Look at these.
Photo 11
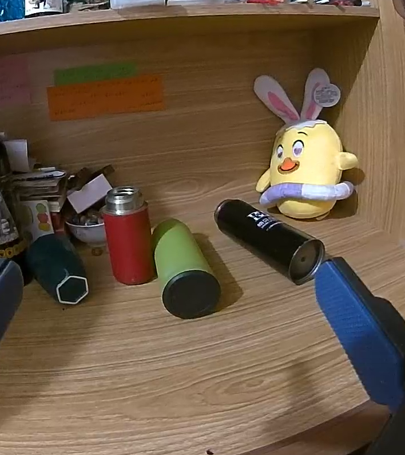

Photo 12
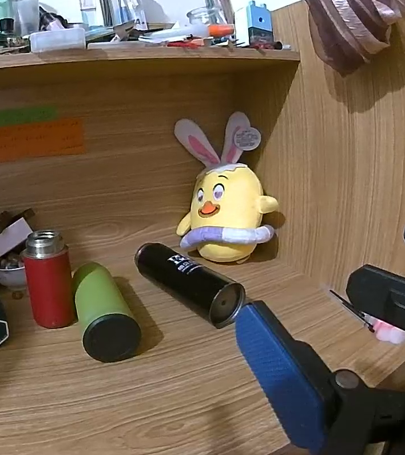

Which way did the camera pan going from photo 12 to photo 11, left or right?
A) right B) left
B) left

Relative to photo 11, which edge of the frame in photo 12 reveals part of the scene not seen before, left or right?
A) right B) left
A) right

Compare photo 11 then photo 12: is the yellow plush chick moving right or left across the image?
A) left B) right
A) left

